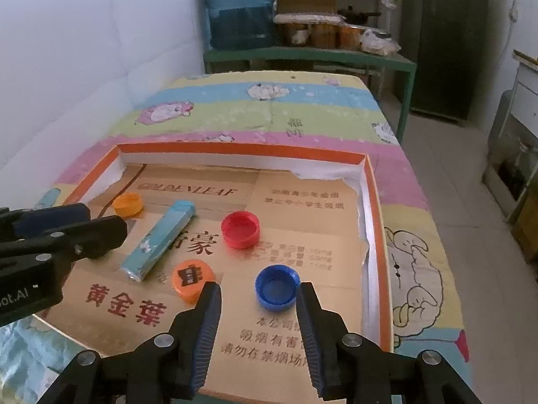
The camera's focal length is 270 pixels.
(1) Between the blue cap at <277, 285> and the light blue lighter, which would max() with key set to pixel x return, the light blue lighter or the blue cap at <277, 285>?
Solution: The blue cap
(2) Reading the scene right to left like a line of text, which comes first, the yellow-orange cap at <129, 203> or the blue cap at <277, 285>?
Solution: The blue cap
